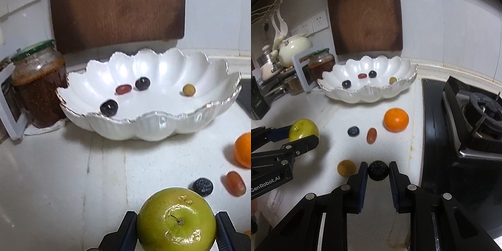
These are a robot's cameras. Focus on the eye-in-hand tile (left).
Which one's further back, the surface at (x=159, y=233) or the counter at pixel (x=48, y=204)?
A) the surface at (x=159, y=233)
B) the counter at pixel (x=48, y=204)
B)
How much distance separates the camera from the green apple at pixel (x=176, y=227)?
A) 17.0 cm
B) 8.9 cm
B)
Along the viewing direction, how far away is the surface at (x=40, y=125)?
A) 35.3 cm
B) 25.1 cm
A)
What's the z-distance of the white bowl at pixel (x=146, y=125) from the camera?
A) 79.4 cm
B) 20.8 cm
C) 40.6 cm
B)
Assess if the surface at (x=203, y=62) is at a larger distance from the camera than the surface at (x=222, y=204).
A) No
B) Yes
B)
the depth at the surface at (x=64, y=250)?
A) 16.5 cm
B) 9.0 cm
C) 30.2 cm
A)
